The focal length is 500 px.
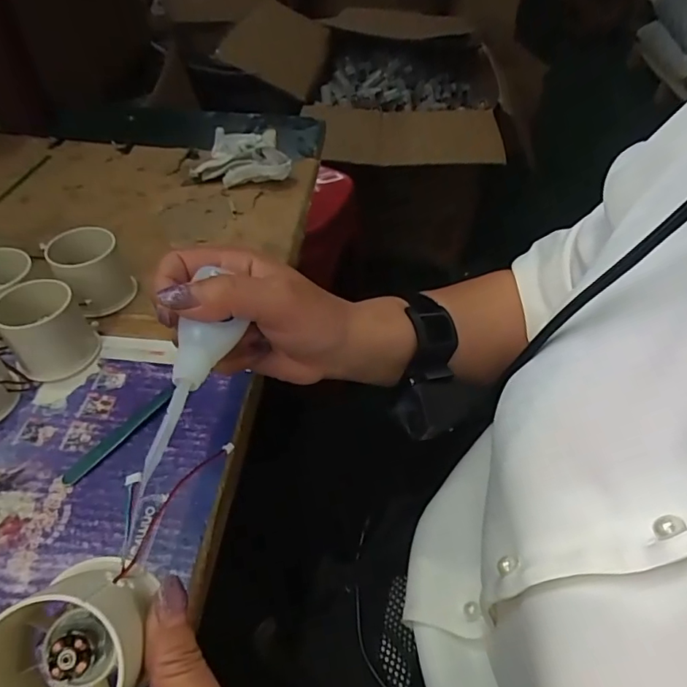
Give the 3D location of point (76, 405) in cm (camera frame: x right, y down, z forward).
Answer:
(-18.3, 4.2, 34.3)

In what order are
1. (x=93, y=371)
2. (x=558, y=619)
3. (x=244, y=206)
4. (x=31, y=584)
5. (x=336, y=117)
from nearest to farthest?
(x=558, y=619)
(x=31, y=584)
(x=93, y=371)
(x=244, y=206)
(x=336, y=117)

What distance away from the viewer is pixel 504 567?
22.5 centimetres

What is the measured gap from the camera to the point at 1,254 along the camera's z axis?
37.8 cm

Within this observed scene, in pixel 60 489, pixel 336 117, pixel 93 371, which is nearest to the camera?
pixel 60 489

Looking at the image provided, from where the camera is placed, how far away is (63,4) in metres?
0.71

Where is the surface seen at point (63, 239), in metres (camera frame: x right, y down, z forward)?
(-0.220, -0.082, 0.392)

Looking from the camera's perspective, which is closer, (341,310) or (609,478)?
(609,478)

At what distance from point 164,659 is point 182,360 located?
0.384ft

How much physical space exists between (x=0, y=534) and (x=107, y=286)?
0.622ft

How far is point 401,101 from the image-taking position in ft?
5.06

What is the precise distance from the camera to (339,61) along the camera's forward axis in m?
1.68

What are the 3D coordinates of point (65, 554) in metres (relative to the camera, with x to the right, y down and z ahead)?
(-0.155, 0.117, 0.279)

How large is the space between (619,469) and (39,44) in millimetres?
1004

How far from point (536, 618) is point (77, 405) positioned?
0.30 metres

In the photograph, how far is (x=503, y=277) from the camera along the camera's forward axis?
0.40 metres

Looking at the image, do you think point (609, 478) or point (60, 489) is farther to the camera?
point (60, 489)

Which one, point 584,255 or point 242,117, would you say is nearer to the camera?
point 584,255

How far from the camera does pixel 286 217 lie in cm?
50.1

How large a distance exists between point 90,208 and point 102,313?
172 mm

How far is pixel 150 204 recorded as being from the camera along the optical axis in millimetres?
517

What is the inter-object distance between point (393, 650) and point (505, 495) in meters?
0.15

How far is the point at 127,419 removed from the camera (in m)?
0.34
